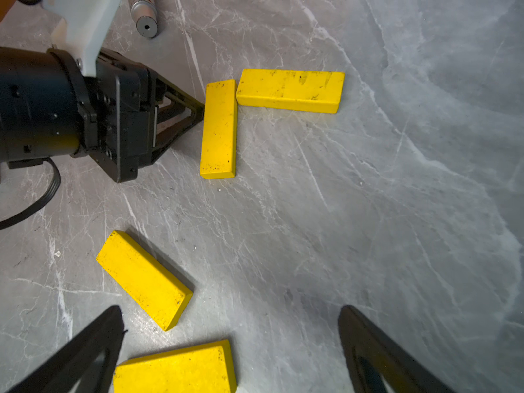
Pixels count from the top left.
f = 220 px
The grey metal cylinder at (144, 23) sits 309 mm from the gripper's fingertips.
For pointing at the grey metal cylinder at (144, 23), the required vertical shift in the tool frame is up.
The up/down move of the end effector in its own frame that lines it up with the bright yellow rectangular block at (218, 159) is 26 mm up.
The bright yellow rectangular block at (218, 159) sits 125 mm from the gripper's fingertips.
